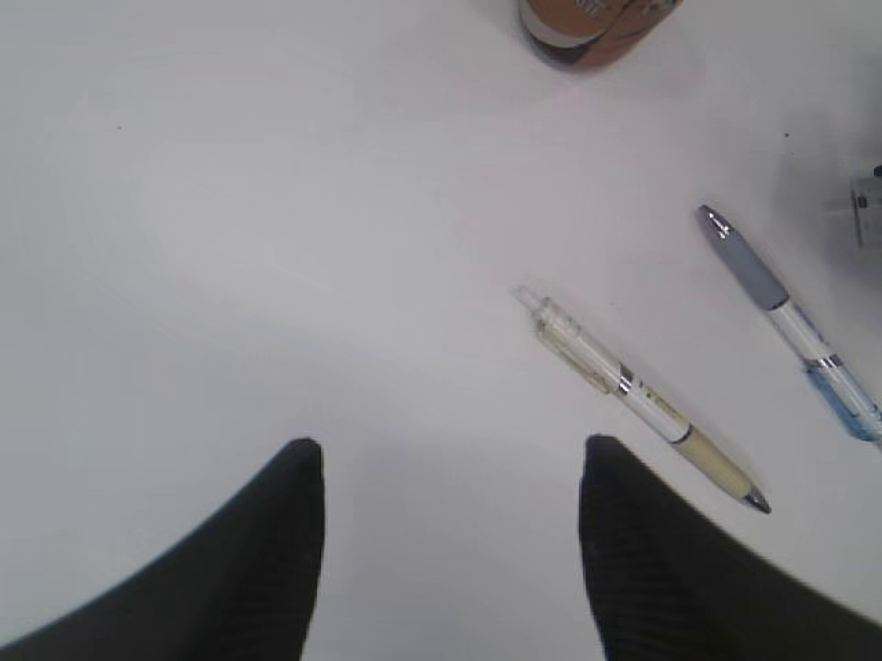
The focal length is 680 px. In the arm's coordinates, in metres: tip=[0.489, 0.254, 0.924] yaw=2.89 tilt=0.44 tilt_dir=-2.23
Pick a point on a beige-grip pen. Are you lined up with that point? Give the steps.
Beige-grip pen: pixel (558, 331)
Going straight down, the gripper lands at: (375, 396)
Offset right in the image ≈ 0.076 m
Offset up in the image ≈ 0.029 m
Image right, in the arm's axes = (cos(yaw), sin(yaw)) = (cos(2.89), sin(2.89)) = (-0.969, 0.249)
Image up, in the arm's axes = (-sin(yaw), cos(yaw)) = (-0.249, -0.969)
Move = offset right × image right + offset up × image up = 0.076 × (-0.969, 0.249) + 0.029 × (-0.249, -0.969) = (-0.081, -0.009) m
Target = tip + move = (0.489, 0.254) + (-0.081, -0.009) = (0.408, 0.245) m
Distance to move = √((-0.081)² + (-0.009)²) = 0.081 m
Lined up (within 0.02 m)? 0.081 ≥ 0.02, so no
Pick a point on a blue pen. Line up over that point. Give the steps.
Blue pen: pixel (856, 409)
Going straight down, the gripper lands at: (375, 396)
Offset right in the image ≈ 0.219 m
Offset up in the image ≈ -0.006 m
Image right, in the arm's axes = (cos(yaw), sin(yaw)) = (cos(2.89), sin(2.89)) = (-0.969, 0.249)
Image up, in the arm's axes = (-sin(yaw), cos(yaw)) = (-0.249, -0.969)
Move = offset right × image right + offset up × image up = 0.219 × (-0.969, 0.249) + (-0.006) × (-0.249, -0.969) = (-0.211, 0.060) m
Target = tip + move = (0.489, 0.254) + (-0.211, 0.060) = (0.278, 0.314) m
Distance to move = √((-0.211)² + 0.060²) = 0.219 m
Already lined up (within 0.02 m)? 0.219 ≥ 0.02, so no
